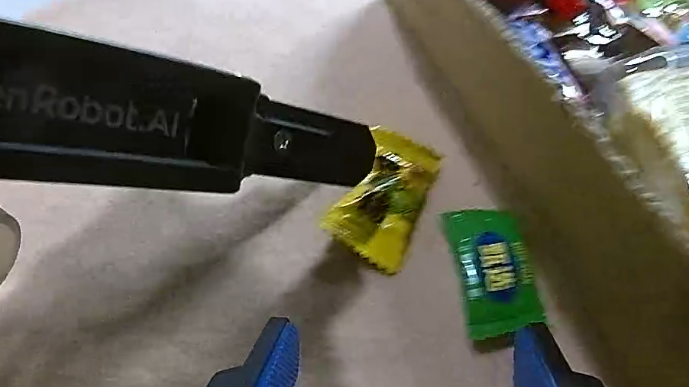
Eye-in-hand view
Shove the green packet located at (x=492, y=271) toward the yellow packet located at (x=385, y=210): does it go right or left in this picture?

Left

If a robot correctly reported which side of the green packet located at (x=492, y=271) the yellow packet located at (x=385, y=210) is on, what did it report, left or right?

Left

